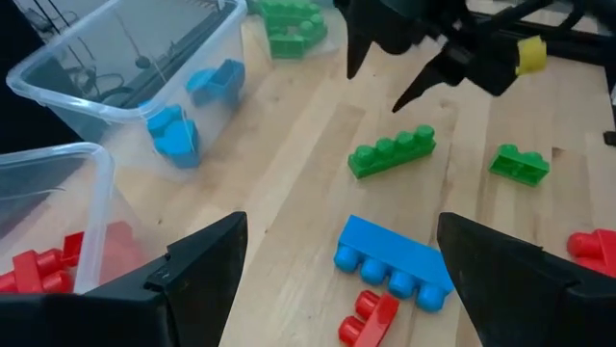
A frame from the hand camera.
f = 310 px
How do pixel column 482, row 234 and pixel column 546, row 297 compare, which is closer to the camera?
Answer:
pixel column 546, row 297
Depth to pixel column 141, row 60, please.
Answer:
49.5cm
dist pixel column 546, row 297 to pixel column 595, row 202?
Answer:
48.9cm
Which is closer to the camera if you compare pixel column 197, row 252 and pixel column 475, row 191?
Answer:
pixel column 197, row 252
Can you tell how far pixel column 595, row 202 is from the camera?
Answer:
41.6cm
Any idea how far pixel column 197, row 252 is from pixel column 482, row 234?
Answer:
7.4cm
How far into the scene is pixel column 134, row 49, counting from the camera?
Answer:
47.7cm
What's the distance between pixel column 475, row 191 and pixel column 141, row 60?
Answer:
54.4cm
